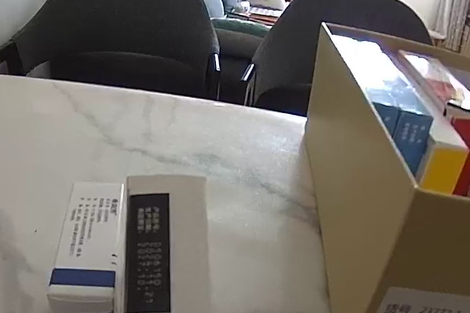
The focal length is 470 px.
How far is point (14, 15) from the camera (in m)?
1.005
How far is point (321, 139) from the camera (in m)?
0.344
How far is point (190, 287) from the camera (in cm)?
12.0
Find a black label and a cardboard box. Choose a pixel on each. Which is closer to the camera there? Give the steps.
Black label: pixel (150, 294), depth ≈ 12.0 cm
Cardboard box: pixel (447, 285), depth ≈ 17.2 cm
Comparison: 12.0 < 17.2
Closer: black label
